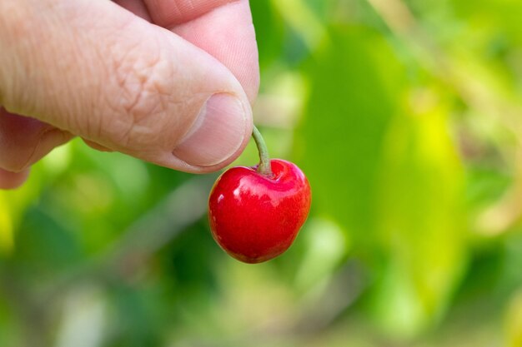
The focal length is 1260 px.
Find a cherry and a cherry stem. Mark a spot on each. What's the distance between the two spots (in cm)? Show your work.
Cherry: at (258, 207), depth ≈ 25.4 cm
Cherry stem: at (263, 153), depth ≈ 25.9 cm
Difference across the image ≈ 1.1 cm
Depth difference = 25.9 - 25.4 = 0.5 cm
Total distance = sqrt(difference across the image^2 + depth difference^2) = sqrt(1.1^2 + 0.5^2) = 1.2 cm
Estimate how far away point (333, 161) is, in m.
0.364
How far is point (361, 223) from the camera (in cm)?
36.9
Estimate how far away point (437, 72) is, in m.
0.373
